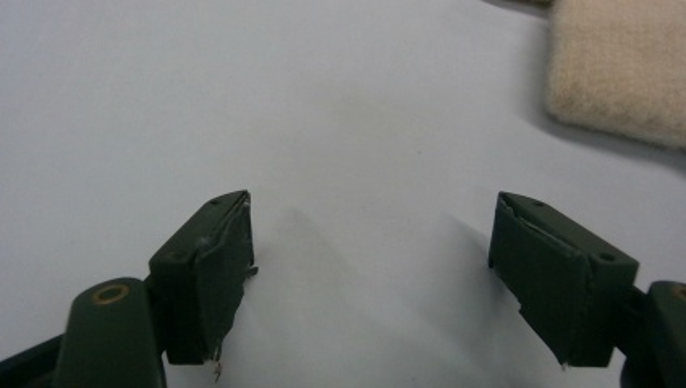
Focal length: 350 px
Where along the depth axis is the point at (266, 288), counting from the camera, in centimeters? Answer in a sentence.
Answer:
From the lens, the point at (266, 288) is about 10.0 centimeters away.
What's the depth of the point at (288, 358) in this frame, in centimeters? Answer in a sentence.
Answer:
The range from the camera to the point at (288, 358) is 9.1 centimeters.
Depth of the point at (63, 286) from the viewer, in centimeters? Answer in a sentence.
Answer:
The range from the camera to the point at (63, 286) is 10.0 centimeters.
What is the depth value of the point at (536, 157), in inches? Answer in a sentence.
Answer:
Measured from the camera, the point at (536, 157) is 4.9 inches away.
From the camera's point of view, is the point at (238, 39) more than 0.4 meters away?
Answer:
No
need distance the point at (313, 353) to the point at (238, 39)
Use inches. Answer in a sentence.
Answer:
The 3D distance between the point at (313, 353) and the point at (238, 39) comes to 5.2 inches.
